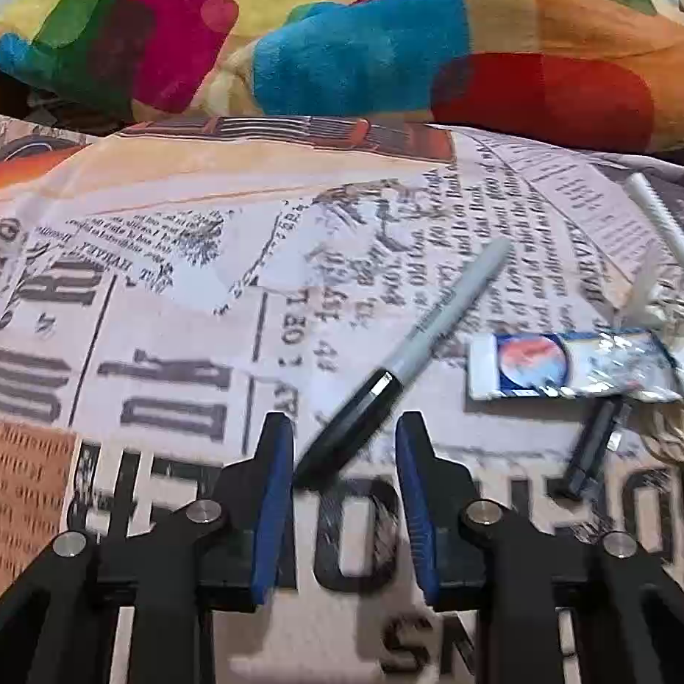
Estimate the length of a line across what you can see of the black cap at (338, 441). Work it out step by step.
Physical span ~ 5.1 cm
Edges: (297, 488), (395, 378)
Apparent span = sqrt((395 - 297)**2 + (488 - 378)**2) = 147 px
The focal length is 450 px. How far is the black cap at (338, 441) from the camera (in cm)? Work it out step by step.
Distance from the camera = focal length * physical span / apparent span = 450 * 5.1 / 147 = 15.6 cm
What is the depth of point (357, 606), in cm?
12.0
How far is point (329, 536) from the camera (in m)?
0.132
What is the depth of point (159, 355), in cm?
16.7
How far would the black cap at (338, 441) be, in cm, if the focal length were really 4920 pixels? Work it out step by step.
Distance from the camera = focal length * physical span / apparent span = 4920 * 5.1 / 147 = 170.7 cm
